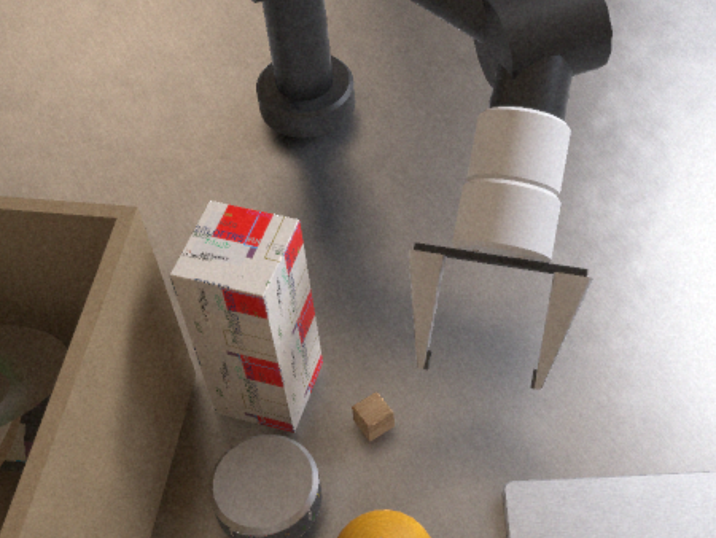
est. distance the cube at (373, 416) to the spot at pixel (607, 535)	0.206 metres
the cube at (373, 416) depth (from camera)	0.855 metres
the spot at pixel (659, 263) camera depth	0.961 metres
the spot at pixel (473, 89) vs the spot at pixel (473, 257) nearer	the spot at pixel (473, 257)
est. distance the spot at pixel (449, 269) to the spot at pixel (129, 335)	0.333 metres
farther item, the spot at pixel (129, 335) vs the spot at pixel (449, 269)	the spot at pixel (449, 269)
